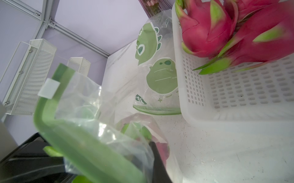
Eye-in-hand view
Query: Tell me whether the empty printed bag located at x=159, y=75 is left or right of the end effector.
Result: right
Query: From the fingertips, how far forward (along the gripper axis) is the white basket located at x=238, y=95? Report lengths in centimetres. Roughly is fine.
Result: 14
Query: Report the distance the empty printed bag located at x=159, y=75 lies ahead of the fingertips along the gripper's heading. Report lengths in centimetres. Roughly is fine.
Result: 22
